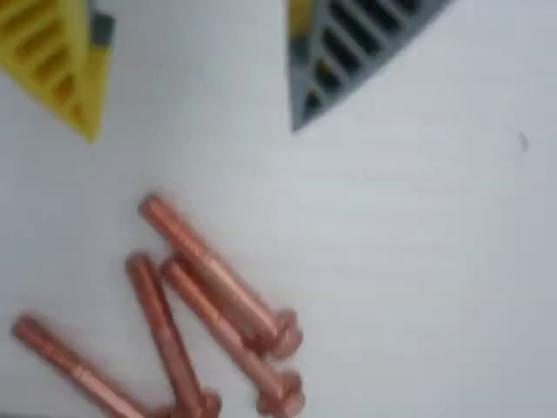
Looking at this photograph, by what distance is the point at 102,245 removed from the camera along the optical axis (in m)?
0.191

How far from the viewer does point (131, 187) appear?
0.628ft

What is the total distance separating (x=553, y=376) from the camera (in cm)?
20.7

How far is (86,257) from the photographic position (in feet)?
0.626

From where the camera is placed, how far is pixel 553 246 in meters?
0.208

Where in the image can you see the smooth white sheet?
[435, 278]

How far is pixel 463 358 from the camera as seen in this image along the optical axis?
7.99 inches
